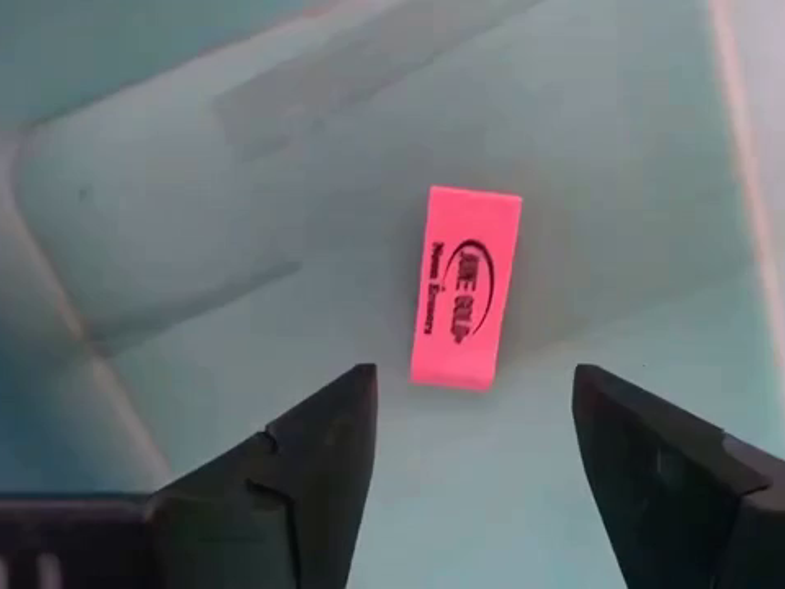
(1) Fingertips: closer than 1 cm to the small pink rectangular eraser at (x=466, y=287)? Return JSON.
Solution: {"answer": false}
